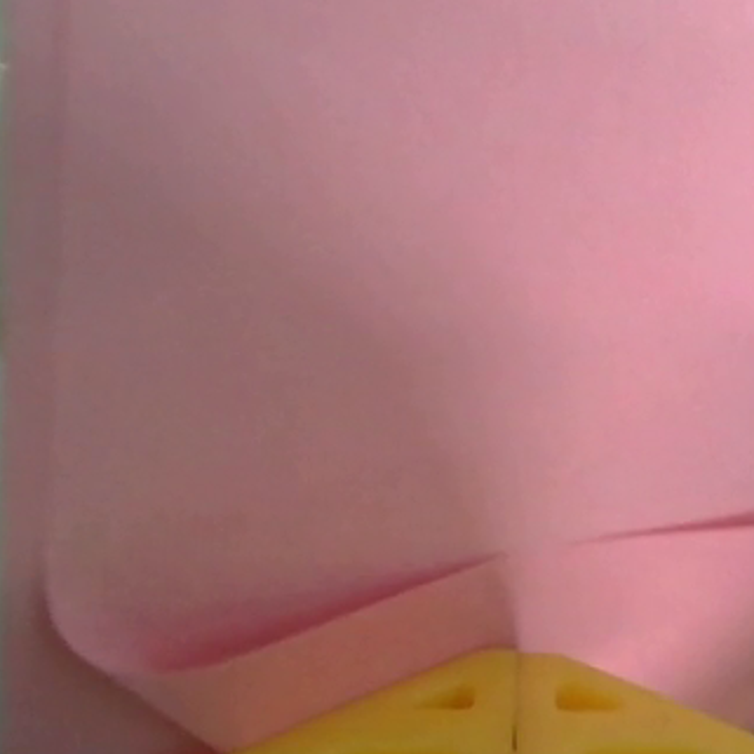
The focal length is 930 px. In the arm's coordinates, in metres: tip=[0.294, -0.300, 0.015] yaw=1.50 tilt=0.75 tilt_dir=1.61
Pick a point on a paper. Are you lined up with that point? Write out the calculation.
Paper: at (478, 189)
Spot straight below the gripper: (511, 693)
Offset right in the picture ≈ -0.003 m
Offset up in the picture ≈ 0.052 m
Picture right, in the arm's axes = (cos(yaw), sin(yaw)) = (cos(1.50), sin(1.50)) = (0.071, 0.997)
Picture up, in the arm's axes = (-sin(yaw), cos(yaw)) = (-0.997, 0.071)
Move = offset right · picture right + offset up · picture up = -0.003 · (0.071, 0.997) + 0.052 · (-0.997, 0.071) = (-0.052, 0.001) m
New position = tip + move = (0.294, -0.300) + (-0.052, 0.001) = (0.242, -0.299) m
Distance to move = √((-0.052)² + 0.001²) = 0.052 m
Lined up (within 0.02 m)? 0.052 ≥ 0.02, so no
